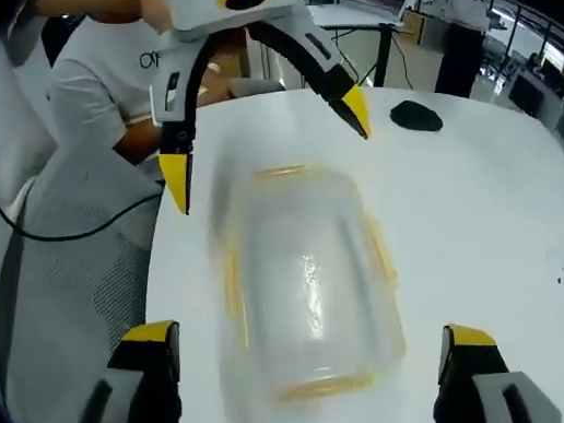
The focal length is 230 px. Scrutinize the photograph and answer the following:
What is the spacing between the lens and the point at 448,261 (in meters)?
0.211

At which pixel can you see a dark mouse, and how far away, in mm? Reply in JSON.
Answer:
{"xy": [415, 116], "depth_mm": 335}

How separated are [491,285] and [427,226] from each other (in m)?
0.119

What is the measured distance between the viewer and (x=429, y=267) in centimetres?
21.3

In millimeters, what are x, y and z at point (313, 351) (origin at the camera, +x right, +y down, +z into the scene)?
(26, 129, 183)

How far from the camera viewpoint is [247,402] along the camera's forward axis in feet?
0.525

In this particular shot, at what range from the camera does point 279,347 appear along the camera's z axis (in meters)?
0.189

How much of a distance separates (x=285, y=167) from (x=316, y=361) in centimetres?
24.0

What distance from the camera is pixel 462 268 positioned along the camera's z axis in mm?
203

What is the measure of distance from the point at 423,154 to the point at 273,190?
24.2 centimetres

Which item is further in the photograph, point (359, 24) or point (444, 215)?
point (359, 24)

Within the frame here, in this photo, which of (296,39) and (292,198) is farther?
(292,198)

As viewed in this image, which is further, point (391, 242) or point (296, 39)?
point (391, 242)

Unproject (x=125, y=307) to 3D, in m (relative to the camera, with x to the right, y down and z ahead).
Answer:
(-0.200, 0.118, 0.222)

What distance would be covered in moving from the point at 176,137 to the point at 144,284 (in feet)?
0.695

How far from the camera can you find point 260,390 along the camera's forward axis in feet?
0.547

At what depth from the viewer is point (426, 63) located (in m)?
2.287

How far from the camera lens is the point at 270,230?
26.0 cm
